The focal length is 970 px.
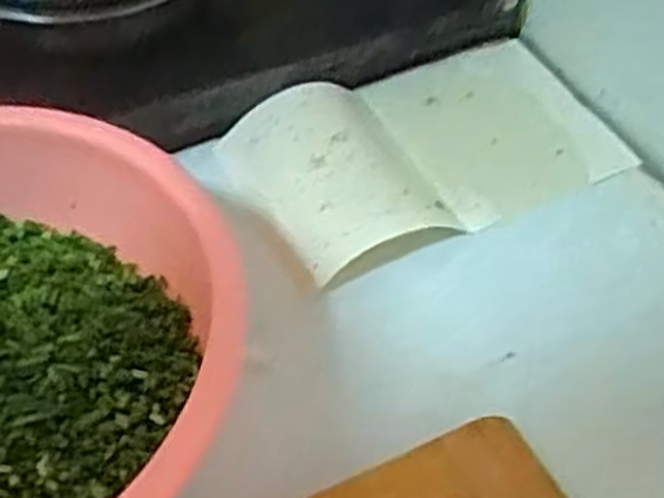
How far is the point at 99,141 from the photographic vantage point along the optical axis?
0.513 m

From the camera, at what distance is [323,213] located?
1.854ft

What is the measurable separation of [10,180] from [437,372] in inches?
9.98

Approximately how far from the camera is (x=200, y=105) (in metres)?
0.625

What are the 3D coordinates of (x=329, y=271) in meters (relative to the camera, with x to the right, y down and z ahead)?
(-0.002, 0.013, 0.552)

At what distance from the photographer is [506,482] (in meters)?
0.445

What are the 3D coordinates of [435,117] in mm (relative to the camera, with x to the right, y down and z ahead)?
(67, -86, 637)

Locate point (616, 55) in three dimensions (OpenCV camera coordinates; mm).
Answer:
(185, -125, 635)

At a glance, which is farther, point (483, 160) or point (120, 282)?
point (483, 160)

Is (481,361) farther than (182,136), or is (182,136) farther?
(182,136)

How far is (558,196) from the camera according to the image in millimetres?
593

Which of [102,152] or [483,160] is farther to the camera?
[483,160]

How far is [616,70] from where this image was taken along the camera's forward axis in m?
0.640

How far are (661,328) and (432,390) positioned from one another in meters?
0.134

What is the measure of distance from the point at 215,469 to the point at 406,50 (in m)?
0.317

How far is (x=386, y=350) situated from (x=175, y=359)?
5.08 inches

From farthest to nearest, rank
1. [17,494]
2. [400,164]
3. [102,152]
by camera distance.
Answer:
[400,164] → [102,152] → [17,494]

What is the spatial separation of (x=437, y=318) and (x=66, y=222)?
0.213 m

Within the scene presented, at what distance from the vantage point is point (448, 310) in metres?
0.546

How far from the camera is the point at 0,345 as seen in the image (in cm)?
45.0

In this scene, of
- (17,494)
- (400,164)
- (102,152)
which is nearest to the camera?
(17,494)

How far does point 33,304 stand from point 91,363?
4.5 cm

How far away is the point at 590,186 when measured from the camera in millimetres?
600
